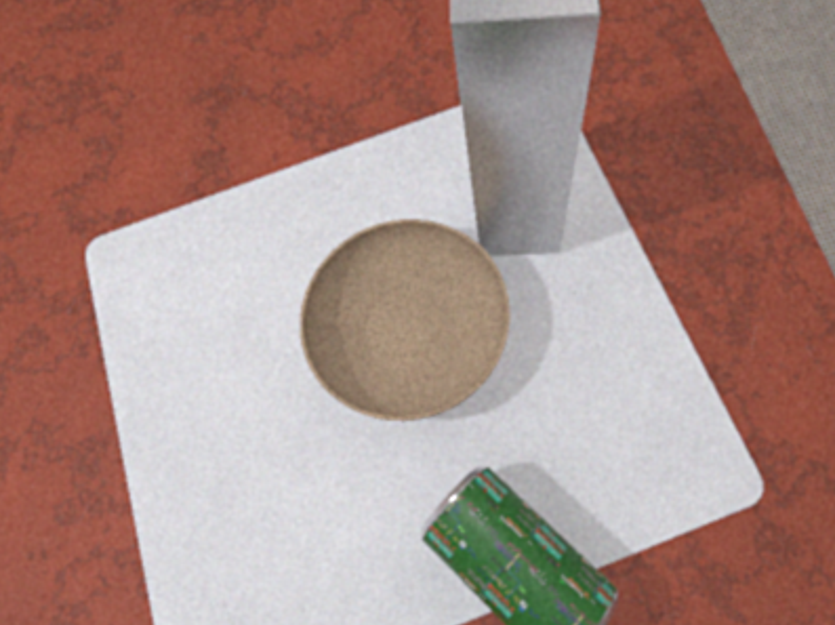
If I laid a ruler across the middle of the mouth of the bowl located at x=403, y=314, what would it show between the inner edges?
15 cm.

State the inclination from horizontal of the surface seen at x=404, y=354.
0°.

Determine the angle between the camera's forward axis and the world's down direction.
21°.

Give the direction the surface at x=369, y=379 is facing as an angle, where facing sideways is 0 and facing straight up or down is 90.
61°.

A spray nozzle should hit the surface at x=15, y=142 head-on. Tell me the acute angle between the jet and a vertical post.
0°.

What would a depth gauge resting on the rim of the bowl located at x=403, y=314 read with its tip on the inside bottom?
4 cm.

